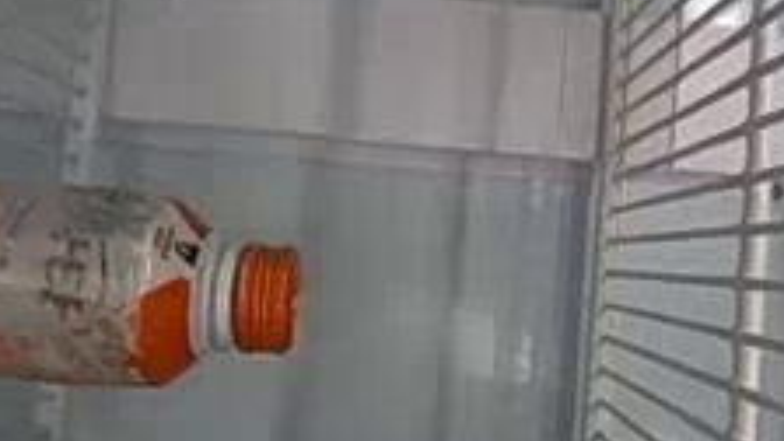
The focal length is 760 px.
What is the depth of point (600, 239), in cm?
39.9
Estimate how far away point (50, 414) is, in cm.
37.7
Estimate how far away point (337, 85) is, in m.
0.410
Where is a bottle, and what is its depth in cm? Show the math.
Pixel: (40, 285)
Edge pixels: (73, 383), (80, 187)
Size in the image = sqrt((80 - 73)**2 + (383 - 187)**2) = 196 px
Actual size ~ 6.3 cm
Depth = focal length * actual size / size in the image = 760 * 6.3 / 196 = 24.4 cm
